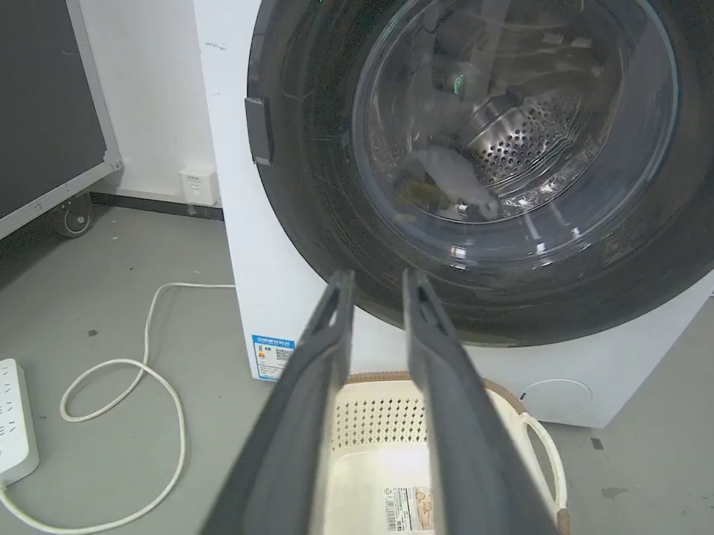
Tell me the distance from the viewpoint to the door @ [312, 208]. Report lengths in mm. 396 millimetres
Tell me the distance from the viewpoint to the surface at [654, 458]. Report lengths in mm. 572 millimetres
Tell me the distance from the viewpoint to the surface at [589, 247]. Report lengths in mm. 370 millimetres
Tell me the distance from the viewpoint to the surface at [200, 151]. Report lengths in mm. 1034 millimetres
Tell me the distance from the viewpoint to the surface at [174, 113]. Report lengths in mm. 980 millimetres
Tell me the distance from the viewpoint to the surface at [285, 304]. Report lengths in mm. 529 millimetres
